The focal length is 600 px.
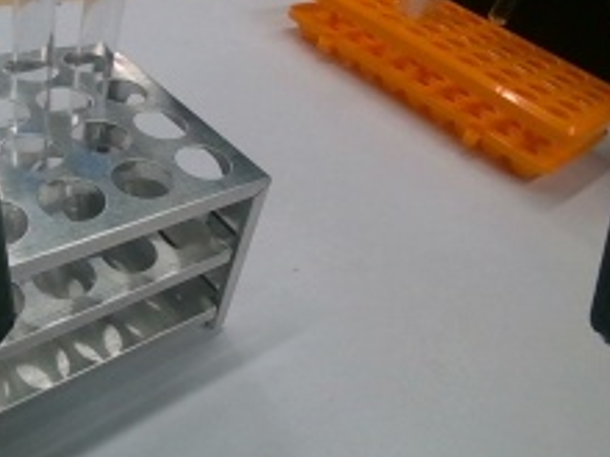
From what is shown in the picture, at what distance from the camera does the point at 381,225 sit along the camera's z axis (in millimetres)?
327

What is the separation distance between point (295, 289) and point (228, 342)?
4.6 centimetres

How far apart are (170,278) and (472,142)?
0.907ft

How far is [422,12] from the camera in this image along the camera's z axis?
458mm

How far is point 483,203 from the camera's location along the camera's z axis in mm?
378

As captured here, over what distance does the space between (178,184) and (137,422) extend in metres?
0.08

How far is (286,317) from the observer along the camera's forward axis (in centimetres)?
25.6

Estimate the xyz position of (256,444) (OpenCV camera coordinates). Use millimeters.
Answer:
(-17, 74, 207)

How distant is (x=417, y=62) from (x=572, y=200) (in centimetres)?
14.6

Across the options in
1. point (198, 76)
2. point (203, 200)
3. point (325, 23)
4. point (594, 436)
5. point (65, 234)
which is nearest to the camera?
point (65, 234)

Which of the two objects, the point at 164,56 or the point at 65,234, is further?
the point at 164,56

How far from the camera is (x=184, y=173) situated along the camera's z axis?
0.18 meters

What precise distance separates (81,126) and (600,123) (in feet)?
1.12

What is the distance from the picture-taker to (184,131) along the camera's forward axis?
0.21 meters

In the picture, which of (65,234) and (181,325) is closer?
(65,234)

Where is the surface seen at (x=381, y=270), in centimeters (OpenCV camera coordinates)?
(3.6, 2.0, 29.9)

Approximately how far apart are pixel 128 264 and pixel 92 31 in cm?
8.9

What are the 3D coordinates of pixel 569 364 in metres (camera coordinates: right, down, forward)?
(0.119, 0.062, 0.291)

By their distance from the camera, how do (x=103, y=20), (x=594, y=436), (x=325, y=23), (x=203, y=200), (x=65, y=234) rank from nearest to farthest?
(x=65, y=234) < (x=203, y=200) < (x=103, y=20) < (x=594, y=436) < (x=325, y=23)

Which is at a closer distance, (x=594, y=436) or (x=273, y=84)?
(x=594, y=436)

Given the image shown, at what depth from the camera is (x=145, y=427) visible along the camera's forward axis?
19.8 centimetres

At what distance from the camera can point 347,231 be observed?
316mm

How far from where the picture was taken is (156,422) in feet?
0.66
